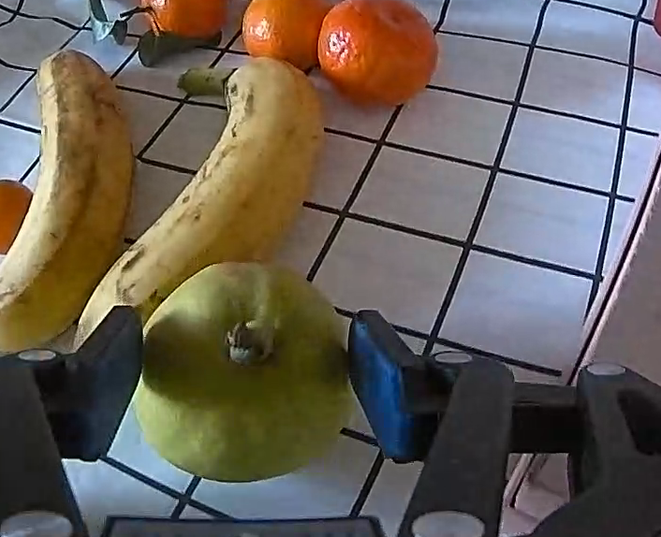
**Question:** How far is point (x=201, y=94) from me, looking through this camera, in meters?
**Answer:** 0.306 m.

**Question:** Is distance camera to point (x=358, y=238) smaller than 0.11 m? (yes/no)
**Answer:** no

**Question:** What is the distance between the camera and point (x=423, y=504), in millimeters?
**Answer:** Looks like 68 mm.

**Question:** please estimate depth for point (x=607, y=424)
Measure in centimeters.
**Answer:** It's roughly 7.9 cm from the lens.

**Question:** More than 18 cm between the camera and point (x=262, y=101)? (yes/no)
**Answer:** yes

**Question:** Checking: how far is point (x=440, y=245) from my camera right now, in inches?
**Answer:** Around 9.7 in.

